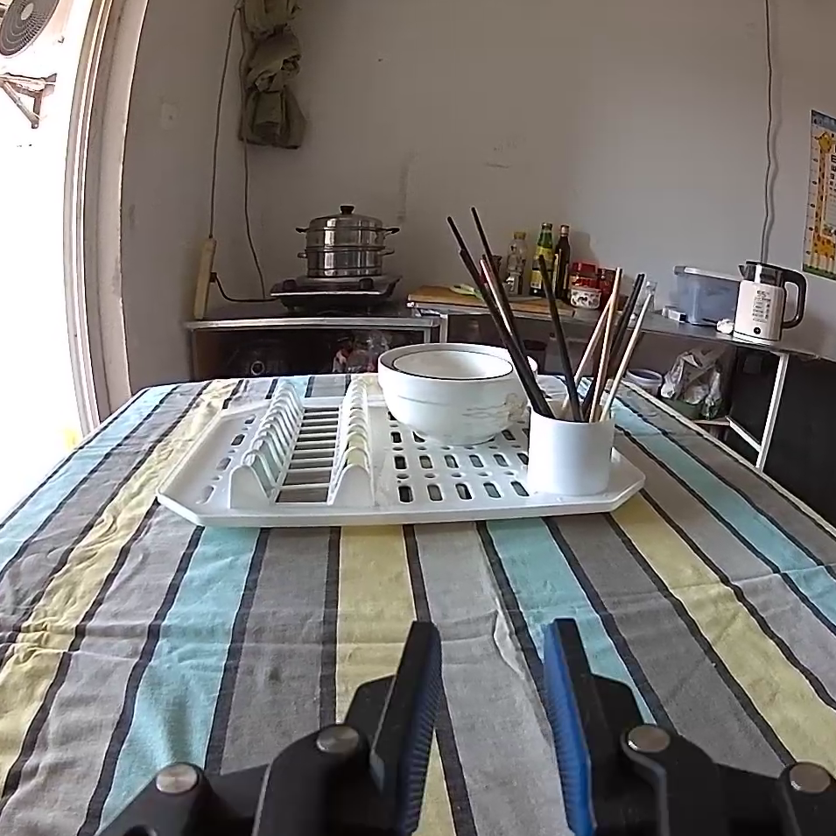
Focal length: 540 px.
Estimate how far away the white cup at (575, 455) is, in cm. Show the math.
Physical size: about 6.7 cm
Opposite edges: (528, 451), (611, 459)
Size in the image = sqrt((611 - 528)^2 + (459 - 451)^2) = 83 px
Depth = focal length * physical size / size in the image = 540 * 6.7 / 83 = 43.6 cm
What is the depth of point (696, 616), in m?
0.31
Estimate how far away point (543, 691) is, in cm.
25.0
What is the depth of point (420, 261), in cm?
170.2
